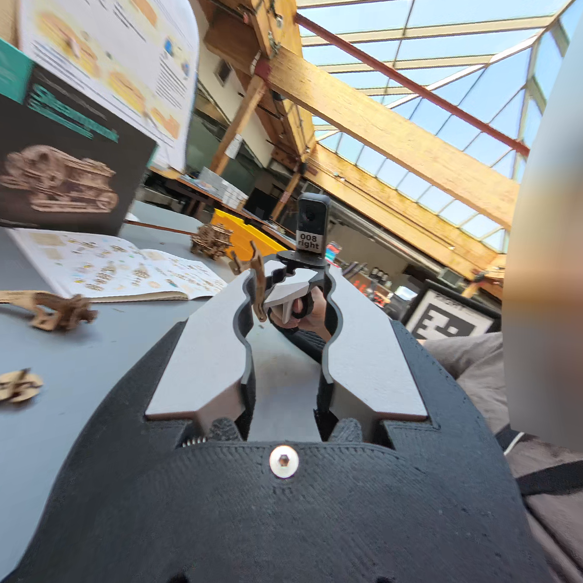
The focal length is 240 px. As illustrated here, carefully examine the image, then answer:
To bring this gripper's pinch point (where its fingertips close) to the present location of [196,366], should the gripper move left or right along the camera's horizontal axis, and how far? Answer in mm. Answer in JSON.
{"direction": "left", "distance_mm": 29}

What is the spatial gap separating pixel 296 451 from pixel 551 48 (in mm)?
6937

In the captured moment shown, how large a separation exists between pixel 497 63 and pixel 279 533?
23.628ft

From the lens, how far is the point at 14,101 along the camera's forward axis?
22.4 centimetres

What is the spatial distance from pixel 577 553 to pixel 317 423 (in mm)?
217

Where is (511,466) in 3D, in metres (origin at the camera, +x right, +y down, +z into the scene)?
(0.239, 0.190, 0.265)

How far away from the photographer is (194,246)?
0.574 metres

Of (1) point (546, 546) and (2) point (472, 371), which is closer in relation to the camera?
(1) point (546, 546)

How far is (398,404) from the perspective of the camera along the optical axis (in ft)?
0.212

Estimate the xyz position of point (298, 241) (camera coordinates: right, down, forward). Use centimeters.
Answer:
(1.0, -7.3, 35.8)

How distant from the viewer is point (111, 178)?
33.6 centimetres

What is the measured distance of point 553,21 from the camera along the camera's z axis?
378.2 cm

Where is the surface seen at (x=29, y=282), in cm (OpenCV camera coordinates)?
(-24.5, -0.8, 22.9)

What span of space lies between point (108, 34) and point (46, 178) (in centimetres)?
26.1

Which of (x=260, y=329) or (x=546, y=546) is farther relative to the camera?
(x=260, y=329)

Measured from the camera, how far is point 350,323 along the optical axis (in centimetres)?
9.1

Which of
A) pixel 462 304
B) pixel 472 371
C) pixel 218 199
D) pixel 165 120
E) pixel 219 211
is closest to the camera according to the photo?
pixel 472 371

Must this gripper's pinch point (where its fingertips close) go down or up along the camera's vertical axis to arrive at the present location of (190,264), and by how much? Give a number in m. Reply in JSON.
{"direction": "up", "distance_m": 0.040}

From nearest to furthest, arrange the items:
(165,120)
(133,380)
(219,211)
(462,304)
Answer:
(133,380)
(165,120)
(219,211)
(462,304)

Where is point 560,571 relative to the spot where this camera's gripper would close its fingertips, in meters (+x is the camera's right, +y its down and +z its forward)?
(0.204, 0.226, 0.032)

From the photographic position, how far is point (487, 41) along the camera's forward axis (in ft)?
13.923

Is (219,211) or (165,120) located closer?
(165,120)

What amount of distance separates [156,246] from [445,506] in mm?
549

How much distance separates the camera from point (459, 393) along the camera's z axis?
6.7cm

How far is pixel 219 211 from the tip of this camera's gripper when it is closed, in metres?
0.665

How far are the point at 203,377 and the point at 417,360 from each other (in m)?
0.066

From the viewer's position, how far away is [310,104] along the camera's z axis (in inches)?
167.67
